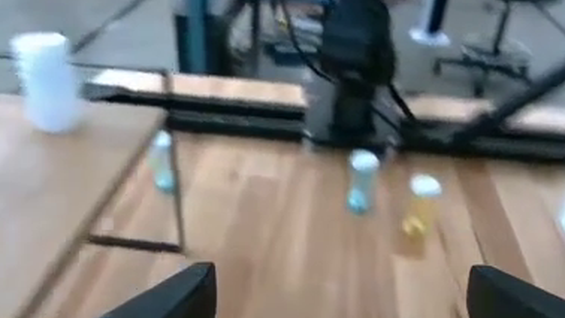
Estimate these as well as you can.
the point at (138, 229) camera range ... 49 cm.
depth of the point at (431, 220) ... 50 cm.
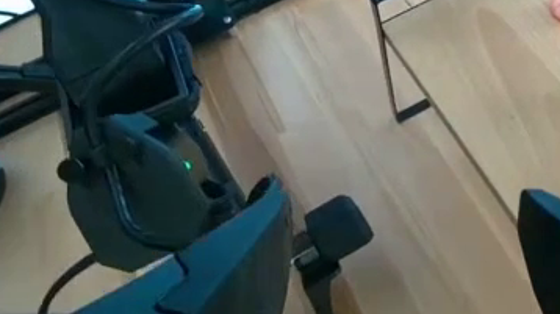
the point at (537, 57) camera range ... 33 cm.
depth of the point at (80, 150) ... 28 cm.
